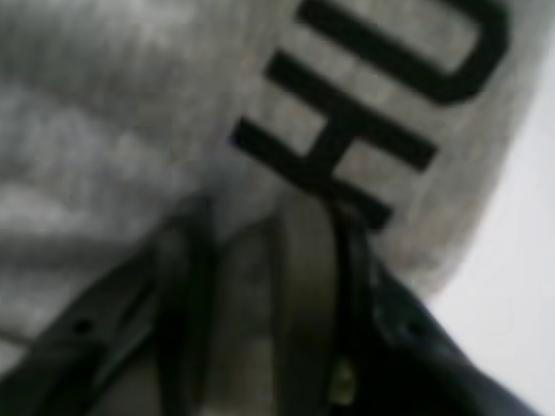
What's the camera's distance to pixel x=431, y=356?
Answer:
about 3.0 inches
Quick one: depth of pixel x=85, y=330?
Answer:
about 3.2 inches
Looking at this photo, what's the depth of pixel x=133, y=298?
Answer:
about 3.5 inches
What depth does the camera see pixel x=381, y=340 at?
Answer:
about 3.2 inches
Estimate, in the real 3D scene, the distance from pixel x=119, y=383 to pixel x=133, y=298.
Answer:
about 0.6 inches
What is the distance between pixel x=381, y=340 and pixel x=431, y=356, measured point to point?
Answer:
about 0.3 inches
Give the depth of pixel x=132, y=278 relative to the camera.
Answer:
about 3.7 inches
